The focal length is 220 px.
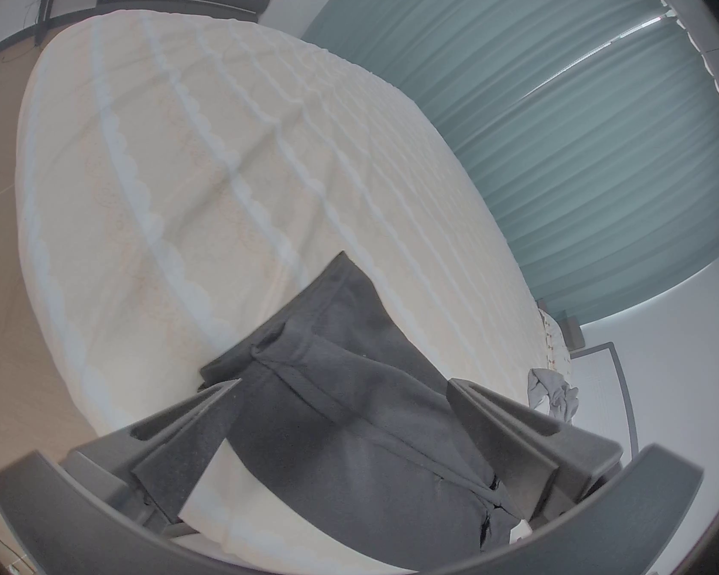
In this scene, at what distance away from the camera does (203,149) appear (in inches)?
5.37

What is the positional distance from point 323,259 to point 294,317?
0.063m

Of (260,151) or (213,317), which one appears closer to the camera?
(213,317)

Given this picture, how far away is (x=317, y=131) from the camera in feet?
0.823

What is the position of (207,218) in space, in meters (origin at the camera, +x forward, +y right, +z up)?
(0.130, -0.106, 0.048)

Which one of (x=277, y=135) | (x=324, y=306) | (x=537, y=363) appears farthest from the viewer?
(x=537, y=363)

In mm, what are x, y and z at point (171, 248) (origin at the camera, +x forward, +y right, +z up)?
(108, -116, 23)

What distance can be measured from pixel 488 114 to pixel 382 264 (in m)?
1.487

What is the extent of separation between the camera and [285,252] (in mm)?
167

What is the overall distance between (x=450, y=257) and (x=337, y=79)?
0.469 m

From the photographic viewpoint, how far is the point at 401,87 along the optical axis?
117.2 centimetres

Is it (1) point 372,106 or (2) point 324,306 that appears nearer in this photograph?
(2) point 324,306

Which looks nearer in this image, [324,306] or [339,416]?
[339,416]

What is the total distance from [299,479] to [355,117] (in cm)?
50.1

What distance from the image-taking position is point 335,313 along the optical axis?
0.579ft

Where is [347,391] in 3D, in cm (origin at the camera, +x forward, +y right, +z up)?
(15.4, -0.8, -7.6)

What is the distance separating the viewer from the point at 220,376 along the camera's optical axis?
108 millimetres

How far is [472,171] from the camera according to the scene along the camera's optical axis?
126.7 centimetres

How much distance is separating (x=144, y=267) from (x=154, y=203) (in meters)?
0.046

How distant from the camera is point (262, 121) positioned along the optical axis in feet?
0.620

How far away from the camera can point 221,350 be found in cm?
11.5

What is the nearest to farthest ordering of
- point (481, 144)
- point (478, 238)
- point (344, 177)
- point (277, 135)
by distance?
point (277, 135) → point (344, 177) → point (478, 238) → point (481, 144)

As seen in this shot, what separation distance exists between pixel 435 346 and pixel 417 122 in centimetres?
87.0
